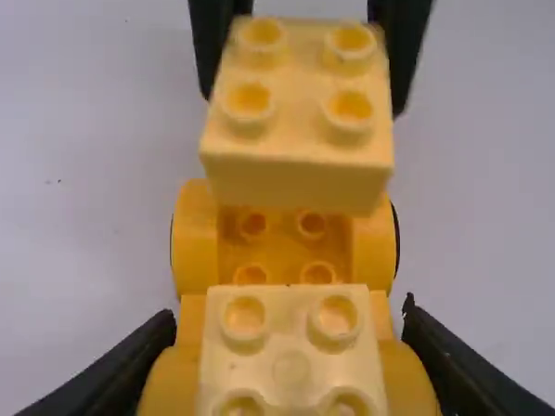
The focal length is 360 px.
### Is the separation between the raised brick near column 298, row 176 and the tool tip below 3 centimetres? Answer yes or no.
no

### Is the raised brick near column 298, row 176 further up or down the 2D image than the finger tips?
up

